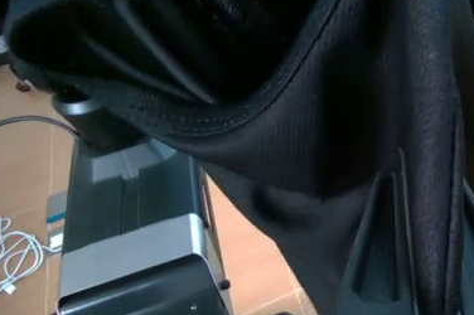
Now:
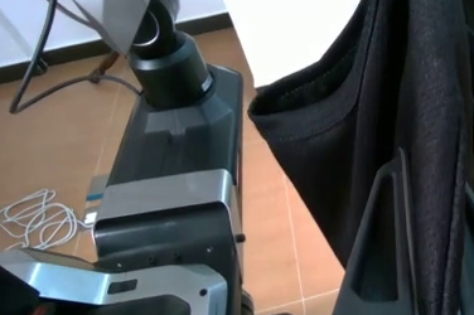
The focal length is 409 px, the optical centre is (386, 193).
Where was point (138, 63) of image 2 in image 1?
[62, 107]
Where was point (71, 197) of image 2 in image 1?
[29, 221]
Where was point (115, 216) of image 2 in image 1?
[79, 289]
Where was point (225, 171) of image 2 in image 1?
[192, 216]
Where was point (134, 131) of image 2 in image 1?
[80, 181]
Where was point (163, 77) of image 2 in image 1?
[95, 119]
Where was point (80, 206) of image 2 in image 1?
[41, 229]
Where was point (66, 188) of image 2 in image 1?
[21, 213]
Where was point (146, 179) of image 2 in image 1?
[106, 239]
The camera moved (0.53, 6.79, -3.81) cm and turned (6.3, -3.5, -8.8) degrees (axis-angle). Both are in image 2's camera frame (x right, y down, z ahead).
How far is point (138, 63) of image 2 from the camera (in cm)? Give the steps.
Same point in image 1: (62, 107)
Lens distortion: too large to triangulate
Depth ≈ 49.1 cm
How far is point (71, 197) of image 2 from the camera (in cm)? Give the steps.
Same point in image 1: (29, 221)
Lens distortion: too large to triangulate
Depth ≈ 167.4 cm
